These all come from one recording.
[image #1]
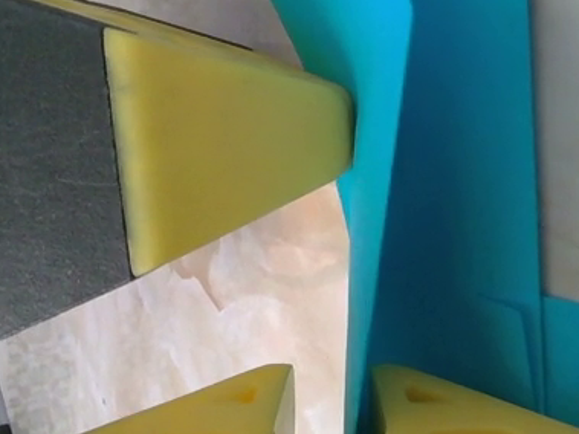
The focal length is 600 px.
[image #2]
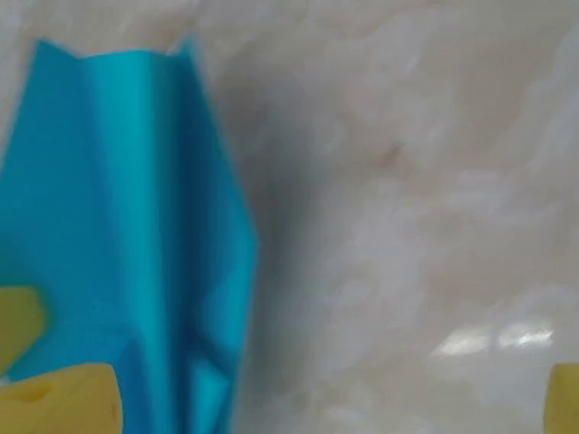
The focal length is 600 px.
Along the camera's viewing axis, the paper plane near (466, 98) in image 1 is 83 millimeters out.
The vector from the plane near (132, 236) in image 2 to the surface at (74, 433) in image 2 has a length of 111 millimeters.
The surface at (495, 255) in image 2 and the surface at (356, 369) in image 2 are 61 millimeters apart.
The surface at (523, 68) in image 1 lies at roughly 77 millimeters from the camera.
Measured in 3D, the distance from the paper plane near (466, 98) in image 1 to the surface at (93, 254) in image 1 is 55 millimeters.
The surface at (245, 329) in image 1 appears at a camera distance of 154 millimeters.
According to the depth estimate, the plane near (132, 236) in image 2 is 191 millimeters from the camera.
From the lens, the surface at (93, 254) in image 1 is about 79 millimeters away.
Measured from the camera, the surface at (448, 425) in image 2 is 180 millimeters away.
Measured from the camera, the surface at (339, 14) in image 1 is 101 millimeters away.
